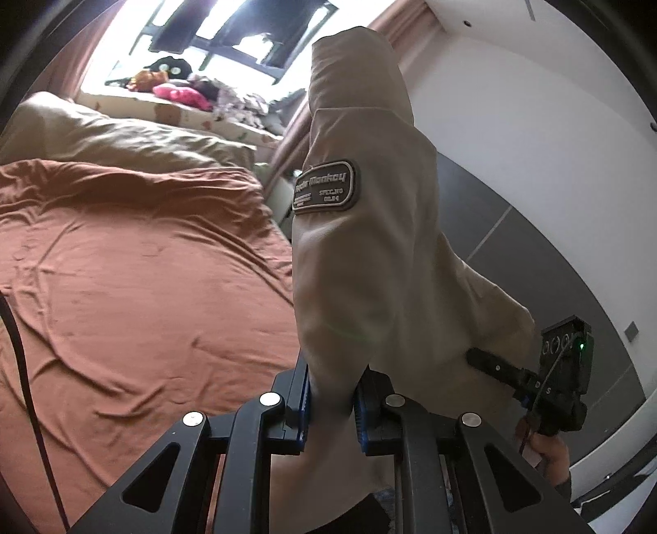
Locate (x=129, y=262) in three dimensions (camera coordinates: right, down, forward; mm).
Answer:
(-464, -53, 448)

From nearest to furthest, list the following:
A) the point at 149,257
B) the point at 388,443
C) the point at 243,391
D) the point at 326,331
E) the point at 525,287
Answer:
the point at 388,443 < the point at 326,331 < the point at 243,391 < the point at 149,257 < the point at 525,287

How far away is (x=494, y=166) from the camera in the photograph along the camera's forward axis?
1.057 m

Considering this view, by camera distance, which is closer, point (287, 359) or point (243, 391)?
point (243, 391)

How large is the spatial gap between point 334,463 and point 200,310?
486mm

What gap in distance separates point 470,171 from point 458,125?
13.06 inches

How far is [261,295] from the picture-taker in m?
0.623

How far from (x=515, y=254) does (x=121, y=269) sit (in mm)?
1539

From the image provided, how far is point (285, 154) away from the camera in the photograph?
1460mm

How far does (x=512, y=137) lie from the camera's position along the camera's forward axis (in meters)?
0.953

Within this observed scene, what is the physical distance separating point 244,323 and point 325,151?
507 mm

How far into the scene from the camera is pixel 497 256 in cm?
109.4

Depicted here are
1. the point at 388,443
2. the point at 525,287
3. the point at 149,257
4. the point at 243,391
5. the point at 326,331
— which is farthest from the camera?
the point at 525,287

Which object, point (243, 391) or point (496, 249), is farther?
point (496, 249)

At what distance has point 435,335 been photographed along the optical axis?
15.9cm

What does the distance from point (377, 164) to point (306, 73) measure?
2.178 m

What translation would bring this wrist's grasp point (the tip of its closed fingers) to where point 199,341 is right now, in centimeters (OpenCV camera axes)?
(-25.5, 7.5, 30.9)

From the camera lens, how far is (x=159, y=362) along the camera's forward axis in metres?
0.355

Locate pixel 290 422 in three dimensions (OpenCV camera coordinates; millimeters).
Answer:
(-13, 45, 73)

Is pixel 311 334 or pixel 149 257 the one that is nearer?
pixel 311 334

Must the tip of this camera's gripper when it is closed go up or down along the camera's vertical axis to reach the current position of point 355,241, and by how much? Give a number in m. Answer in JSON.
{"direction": "up", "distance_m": 0.049}

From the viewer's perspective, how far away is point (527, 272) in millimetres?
985

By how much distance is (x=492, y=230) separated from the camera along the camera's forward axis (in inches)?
43.52

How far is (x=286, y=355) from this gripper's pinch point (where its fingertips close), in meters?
0.428

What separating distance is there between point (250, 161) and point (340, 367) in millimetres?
1112

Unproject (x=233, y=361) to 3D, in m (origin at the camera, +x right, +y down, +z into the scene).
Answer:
(-0.189, 0.149, 0.454)

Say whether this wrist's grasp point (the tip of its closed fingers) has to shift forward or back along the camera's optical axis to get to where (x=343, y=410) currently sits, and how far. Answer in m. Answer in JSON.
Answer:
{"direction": "back", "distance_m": 0.037}
